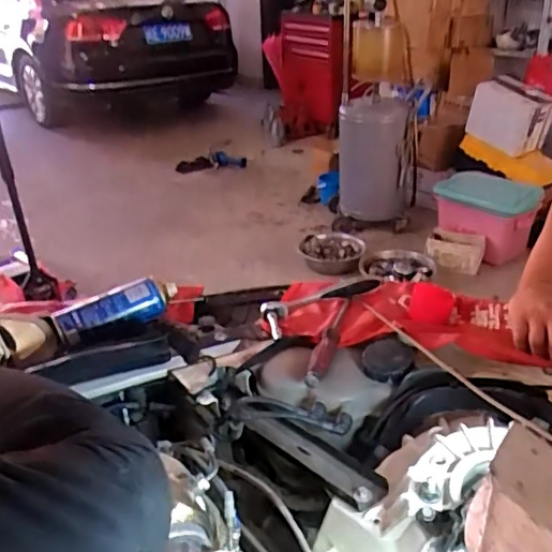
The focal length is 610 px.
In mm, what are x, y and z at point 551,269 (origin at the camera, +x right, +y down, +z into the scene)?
(448, -10, 960)

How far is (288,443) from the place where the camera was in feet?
2.502

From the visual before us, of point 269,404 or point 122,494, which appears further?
point 269,404

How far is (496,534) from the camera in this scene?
35.7 centimetres

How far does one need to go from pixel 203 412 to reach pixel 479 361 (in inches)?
15.25

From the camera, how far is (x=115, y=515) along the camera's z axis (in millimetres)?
424

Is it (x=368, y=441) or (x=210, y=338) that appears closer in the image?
(x=368, y=441)

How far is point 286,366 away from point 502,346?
0.300m

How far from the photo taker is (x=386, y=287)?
1033mm

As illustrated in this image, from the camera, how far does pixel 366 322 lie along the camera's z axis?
92.5 cm

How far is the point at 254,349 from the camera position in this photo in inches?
36.09

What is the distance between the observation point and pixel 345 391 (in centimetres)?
80.7

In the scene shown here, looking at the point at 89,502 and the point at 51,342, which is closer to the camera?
the point at 89,502

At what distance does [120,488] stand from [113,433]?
6.6 cm

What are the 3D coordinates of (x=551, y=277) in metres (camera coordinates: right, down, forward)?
(0.451, 0.002, 0.964)

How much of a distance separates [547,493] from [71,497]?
1.052 ft

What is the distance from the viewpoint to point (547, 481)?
0.394m

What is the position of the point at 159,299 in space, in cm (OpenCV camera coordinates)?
(-18.3, 3.9, 97.2)

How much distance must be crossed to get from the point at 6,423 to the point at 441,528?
0.381m

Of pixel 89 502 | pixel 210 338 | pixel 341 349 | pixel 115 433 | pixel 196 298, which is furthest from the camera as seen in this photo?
pixel 196 298

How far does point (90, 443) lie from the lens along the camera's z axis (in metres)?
0.477

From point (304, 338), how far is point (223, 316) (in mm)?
273

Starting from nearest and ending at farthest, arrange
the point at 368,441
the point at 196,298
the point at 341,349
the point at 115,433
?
the point at 115,433, the point at 368,441, the point at 341,349, the point at 196,298
